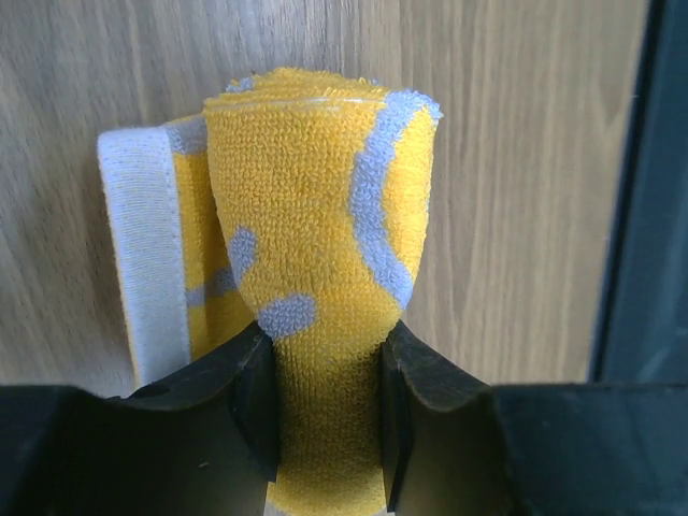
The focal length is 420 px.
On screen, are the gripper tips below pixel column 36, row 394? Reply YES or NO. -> NO
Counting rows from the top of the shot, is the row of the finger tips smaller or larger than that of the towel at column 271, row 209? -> larger
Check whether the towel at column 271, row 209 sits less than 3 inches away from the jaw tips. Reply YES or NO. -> YES
